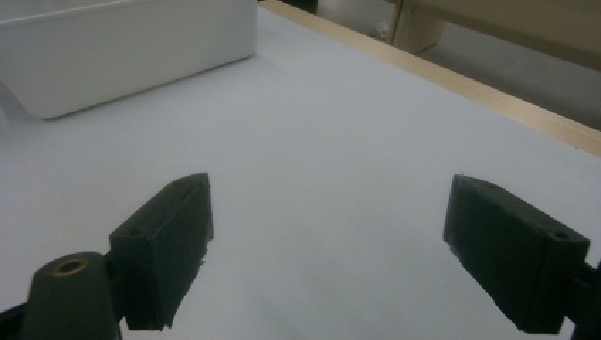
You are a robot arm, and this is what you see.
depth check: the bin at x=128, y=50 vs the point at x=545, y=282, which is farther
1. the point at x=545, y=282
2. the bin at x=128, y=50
2
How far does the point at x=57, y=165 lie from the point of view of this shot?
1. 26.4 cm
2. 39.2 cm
1
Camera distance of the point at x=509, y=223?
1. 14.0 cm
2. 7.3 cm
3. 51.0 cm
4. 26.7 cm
2
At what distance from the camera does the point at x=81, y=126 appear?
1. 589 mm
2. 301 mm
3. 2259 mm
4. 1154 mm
2
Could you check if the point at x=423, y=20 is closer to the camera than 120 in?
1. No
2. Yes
2
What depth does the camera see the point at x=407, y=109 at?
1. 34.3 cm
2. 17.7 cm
1
